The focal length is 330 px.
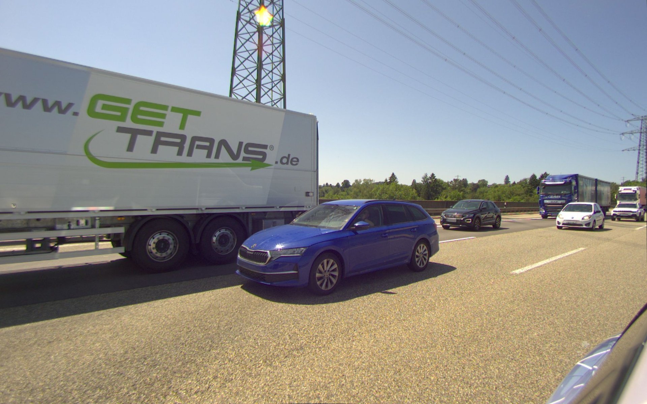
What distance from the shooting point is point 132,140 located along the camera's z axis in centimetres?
618

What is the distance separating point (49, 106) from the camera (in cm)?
543

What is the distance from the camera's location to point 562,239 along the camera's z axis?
12.7 meters

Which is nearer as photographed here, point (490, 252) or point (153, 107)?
point (153, 107)

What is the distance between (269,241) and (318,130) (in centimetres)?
468

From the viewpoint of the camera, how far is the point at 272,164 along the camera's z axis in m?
8.31

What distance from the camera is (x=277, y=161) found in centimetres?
828

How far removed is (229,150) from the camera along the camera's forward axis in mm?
7446

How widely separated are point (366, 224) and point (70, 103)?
531 cm

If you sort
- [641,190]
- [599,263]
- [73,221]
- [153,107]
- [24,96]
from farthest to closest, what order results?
[641,190], [599,263], [153,107], [73,221], [24,96]

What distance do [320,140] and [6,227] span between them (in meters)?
6.62

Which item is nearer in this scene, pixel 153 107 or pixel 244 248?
pixel 244 248

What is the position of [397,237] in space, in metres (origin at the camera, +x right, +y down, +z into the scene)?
(1.49, 0.73, 6.34)

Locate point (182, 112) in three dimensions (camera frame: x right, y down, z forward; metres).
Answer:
(-2.78, -1.67, 6.79)

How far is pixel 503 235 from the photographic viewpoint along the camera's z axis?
14.1 metres

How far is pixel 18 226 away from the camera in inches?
219

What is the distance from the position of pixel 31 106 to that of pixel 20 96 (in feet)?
0.63

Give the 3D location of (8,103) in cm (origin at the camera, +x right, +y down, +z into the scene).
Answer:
(-472, -139, 509)

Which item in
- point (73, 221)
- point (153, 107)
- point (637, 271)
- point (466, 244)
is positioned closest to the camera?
point (73, 221)

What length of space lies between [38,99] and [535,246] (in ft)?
42.5

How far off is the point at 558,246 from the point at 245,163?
1017 centimetres

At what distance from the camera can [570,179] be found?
28660 mm

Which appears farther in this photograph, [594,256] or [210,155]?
[594,256]
